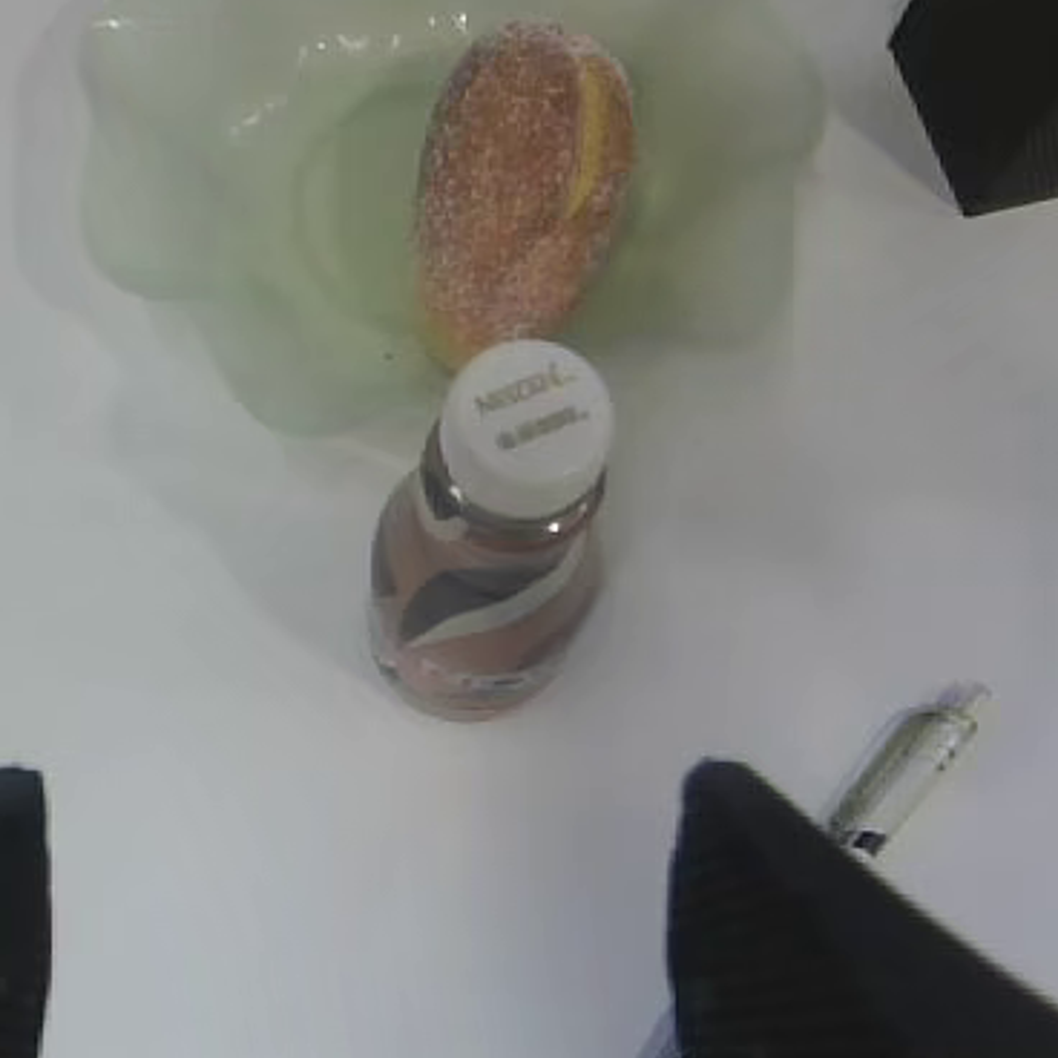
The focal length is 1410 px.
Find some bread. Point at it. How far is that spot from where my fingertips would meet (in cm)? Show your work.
Where the fingertips would meet: pixel (362, 866), depth ≈ 12.0 cm
Bread: pixel (527, 150), depth ≈ 39.7 cm
Ahead = object depth - fingertip depth = 39.7 - 12.0 = 27.7 cm
Right of the fingertips ≈ 5.1 cm
Down from the fingertips ≈ -12.8 cm
Straight-line distance = sqrt(ahead^2 + right^2 + down^2) = sqrt(27.7^2 + 5.1^2 + (-12.8)^2) = 30.9 cm
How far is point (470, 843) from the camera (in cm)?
39.4
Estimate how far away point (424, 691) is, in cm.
37.7
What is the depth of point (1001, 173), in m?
0.441
